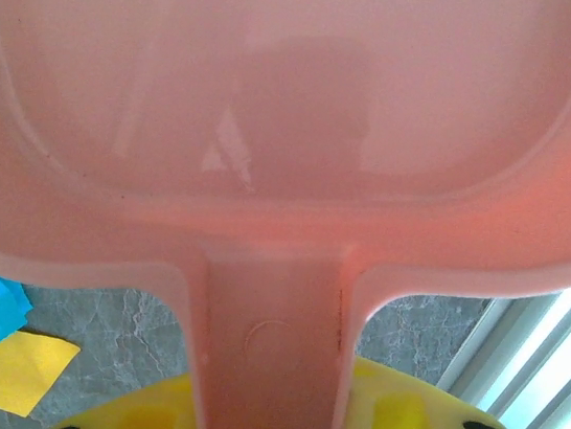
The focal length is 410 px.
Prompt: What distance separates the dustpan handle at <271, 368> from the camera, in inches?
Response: Maybe 2.5 in.

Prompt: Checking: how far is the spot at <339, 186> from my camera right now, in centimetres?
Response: The camera is 8.5 cm from the spot at <339, 186>.

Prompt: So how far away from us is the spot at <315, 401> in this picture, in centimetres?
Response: About 6.5 cm from the camera.

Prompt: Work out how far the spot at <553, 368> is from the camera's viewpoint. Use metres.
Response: Depth: 0.211 m.

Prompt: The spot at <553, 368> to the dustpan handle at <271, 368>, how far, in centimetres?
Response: My estimate is 20.9 cm.

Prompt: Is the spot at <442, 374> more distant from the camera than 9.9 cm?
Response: Yes

